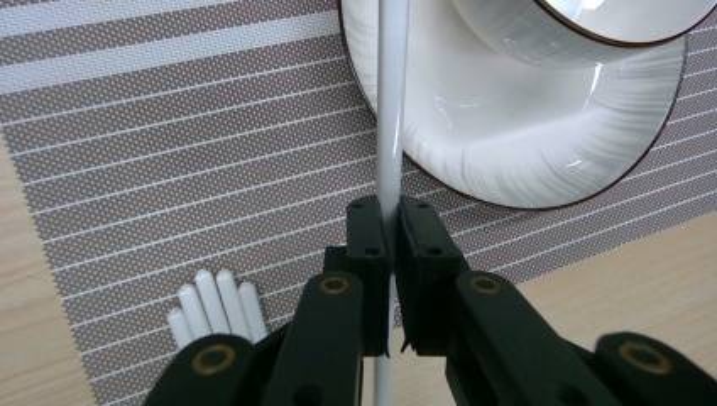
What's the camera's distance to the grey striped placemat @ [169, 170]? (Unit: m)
0.164 meters.
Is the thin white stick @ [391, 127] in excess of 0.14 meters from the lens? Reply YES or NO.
NO.
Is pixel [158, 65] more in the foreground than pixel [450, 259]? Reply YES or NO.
NO.
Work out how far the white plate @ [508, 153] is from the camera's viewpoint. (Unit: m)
0.190 meters.
